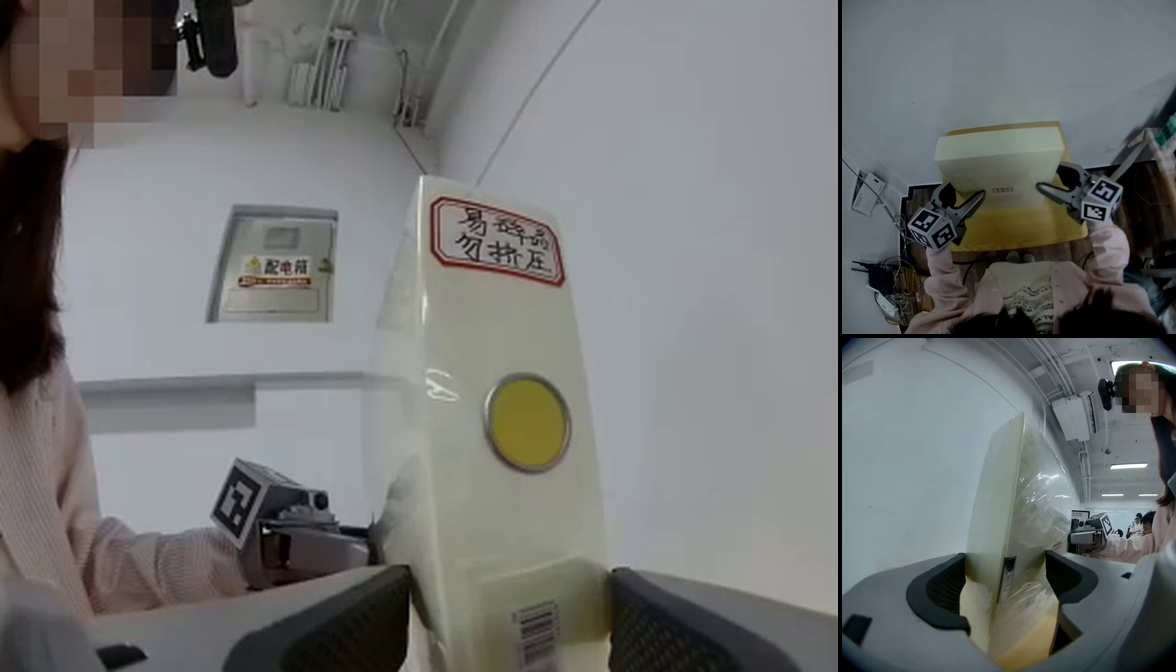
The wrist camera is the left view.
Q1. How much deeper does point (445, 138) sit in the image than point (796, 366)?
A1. Roughly 143.5 cm.

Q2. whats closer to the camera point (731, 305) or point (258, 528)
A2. Point (258, 528), it seems.

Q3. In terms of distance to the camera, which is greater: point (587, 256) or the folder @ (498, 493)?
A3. Looks like point (587, 256).

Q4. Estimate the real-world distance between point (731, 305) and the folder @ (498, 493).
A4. Best guess: 50.3 cm.

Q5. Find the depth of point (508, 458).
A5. It's about 7.8 cm away.

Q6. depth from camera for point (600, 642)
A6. It's roughly 6.0 cm from the lens.

